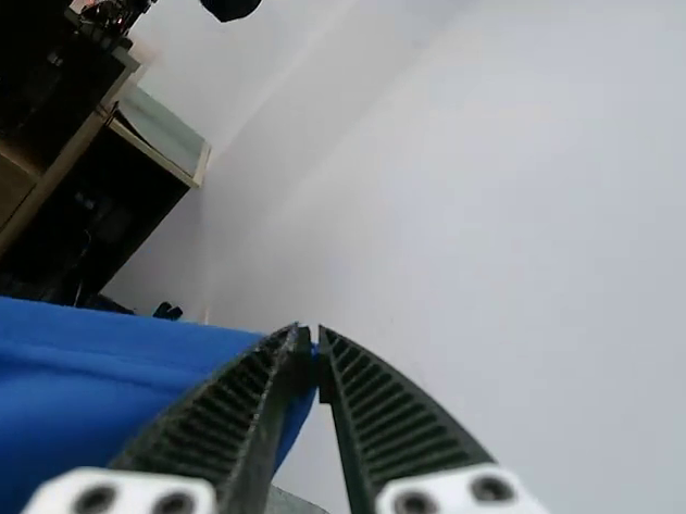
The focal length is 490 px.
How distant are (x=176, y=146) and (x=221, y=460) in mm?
1423

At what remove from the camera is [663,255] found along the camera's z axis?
494mm

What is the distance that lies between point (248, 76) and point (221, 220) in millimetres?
432

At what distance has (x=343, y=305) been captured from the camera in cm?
89.7

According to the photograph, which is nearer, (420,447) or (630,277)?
(420,447)

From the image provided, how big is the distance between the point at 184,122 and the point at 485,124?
1.00 metres

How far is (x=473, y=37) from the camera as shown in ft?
2.94

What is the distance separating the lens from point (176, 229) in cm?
143.1

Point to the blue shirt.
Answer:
(94, 356)

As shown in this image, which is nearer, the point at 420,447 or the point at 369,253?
the point at 420,447

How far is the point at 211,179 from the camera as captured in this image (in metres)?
1.44

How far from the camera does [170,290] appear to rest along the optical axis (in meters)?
1.44

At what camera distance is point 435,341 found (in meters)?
0.69

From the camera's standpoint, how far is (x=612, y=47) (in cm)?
64.0

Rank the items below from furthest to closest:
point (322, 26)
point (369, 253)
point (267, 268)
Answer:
point (322, 26) → point (267, 268) → point (369, 253)

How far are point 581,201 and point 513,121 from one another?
199 mm

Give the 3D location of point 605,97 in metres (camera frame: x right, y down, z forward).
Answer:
(0.327, -0.200, 0.621)

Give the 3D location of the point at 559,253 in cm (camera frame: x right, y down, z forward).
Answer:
(25.4, -0.4, 58.7)
